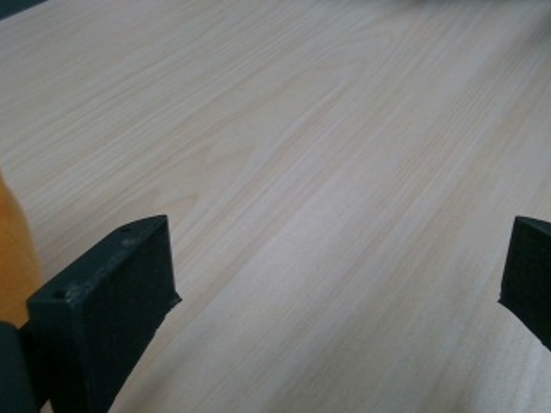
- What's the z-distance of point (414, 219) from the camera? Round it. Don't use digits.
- Fifteen centimetres
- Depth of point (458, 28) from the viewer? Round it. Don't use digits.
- Twenty-five centimetres
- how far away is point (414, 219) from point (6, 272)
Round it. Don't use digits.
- Fourteen centimetres
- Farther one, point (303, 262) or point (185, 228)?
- Point (185, 228)
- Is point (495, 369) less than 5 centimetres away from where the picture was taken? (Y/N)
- N
